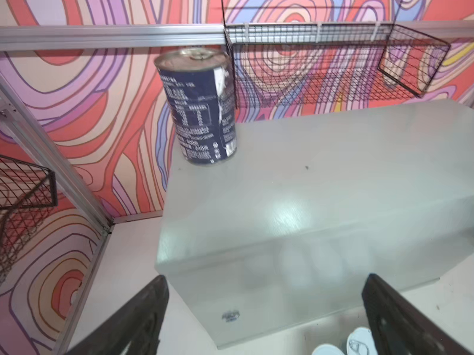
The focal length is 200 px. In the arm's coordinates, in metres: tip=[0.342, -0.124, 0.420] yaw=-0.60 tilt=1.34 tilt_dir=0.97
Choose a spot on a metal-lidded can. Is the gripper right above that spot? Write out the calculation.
Metal-lidded can: at (195, 73)
Spot straight below the gripper: (261, 330)
Gap right in the image ≈ -0.063 m
Gap up in the image ≈ 0.158 m
Image right, in the arm's axes = (cos(yaw), sin(yaw)) = (cos(-0.60), sin(-0.60)) = (0.825, -0.565)
Image up, in the arm's axes = (-sin(yaw), cos(yaw)) = (0.565, 0.825)
Move = gap right · image right + gap up · image up = -0.063 · (0.825, -0.565) + 0.158 · (0.565, 0.825) = (0.037, 0.166) m
Target = tip + move = (0.342, -0.124) + (0.037, 0.166) = (0.379, 0.042) m
Distance to move = √(0.037² + 0.166²) = 0.170 m
Lined up (within 0.02 m)? 0.170 ≥ 0.02, so no
